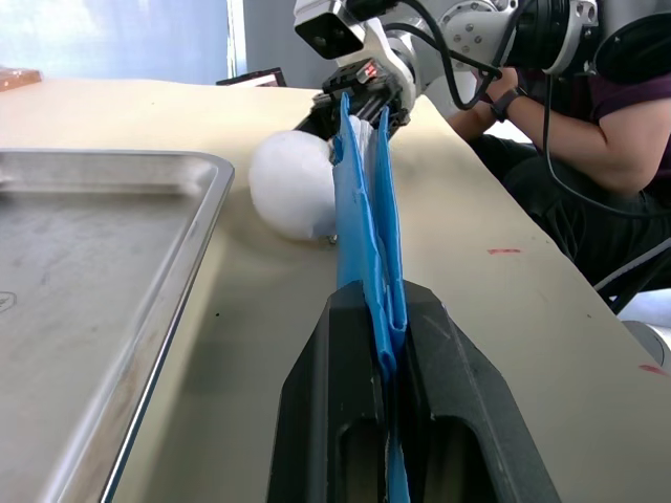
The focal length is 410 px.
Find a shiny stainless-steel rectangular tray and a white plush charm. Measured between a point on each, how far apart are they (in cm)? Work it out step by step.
Shiny stainless-steel rectangular tray: pixel (106, 231), depth: about 24.7 cm
White plush charm: pixel (291, 189), depth: about 23.1 cm
Gap in the image plane: about 11.6 cm
Depth gap = 24.7 - 23.1 = 1.6 cm
Straight-line distance = sqrt(gap in the image plane^2 + depth gap^2) = sqrt(11.6^2 + 1.6^2) = 11.7 cm
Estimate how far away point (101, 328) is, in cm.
17.7
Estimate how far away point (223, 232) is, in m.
0.245
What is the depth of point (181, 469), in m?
0.125
